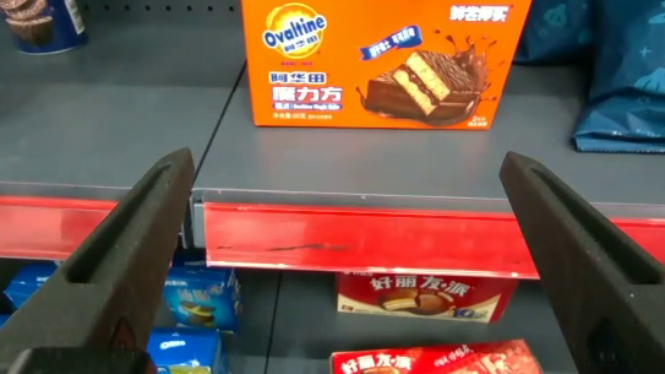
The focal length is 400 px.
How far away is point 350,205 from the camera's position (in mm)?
255

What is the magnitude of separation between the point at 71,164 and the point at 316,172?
0.167m

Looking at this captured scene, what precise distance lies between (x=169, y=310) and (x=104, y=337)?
606 millimetres

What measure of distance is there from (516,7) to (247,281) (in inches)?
23.11

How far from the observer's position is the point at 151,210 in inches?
3.67

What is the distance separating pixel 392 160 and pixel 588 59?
0.827 ft

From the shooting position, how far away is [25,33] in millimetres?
369

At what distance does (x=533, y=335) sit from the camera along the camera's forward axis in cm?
65.1

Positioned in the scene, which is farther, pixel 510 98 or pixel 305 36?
pixel 510 98

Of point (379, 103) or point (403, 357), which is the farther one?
point (403, 357)

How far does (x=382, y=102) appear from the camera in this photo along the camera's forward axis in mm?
297

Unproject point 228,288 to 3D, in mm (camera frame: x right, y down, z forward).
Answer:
(-149, 145, 571)

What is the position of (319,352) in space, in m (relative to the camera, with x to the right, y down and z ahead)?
(-0.021, 0.253, 0.619)

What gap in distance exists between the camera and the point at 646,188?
263 mm

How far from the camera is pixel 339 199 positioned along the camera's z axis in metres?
0.253

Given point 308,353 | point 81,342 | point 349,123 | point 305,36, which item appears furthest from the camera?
point 308,353

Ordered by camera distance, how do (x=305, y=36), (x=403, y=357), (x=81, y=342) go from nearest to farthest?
(x=81, y=342), (x=305, y=36), (x=403, y=357)

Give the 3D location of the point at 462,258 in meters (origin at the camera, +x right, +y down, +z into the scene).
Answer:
(0.083, 0.046, 0.260)

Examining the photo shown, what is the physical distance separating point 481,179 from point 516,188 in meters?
0.155

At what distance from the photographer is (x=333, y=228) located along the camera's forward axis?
0.252 meters

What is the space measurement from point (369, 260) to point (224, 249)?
0.093 metres

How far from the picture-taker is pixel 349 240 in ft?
0.839

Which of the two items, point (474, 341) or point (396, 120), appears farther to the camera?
point (474, 341)
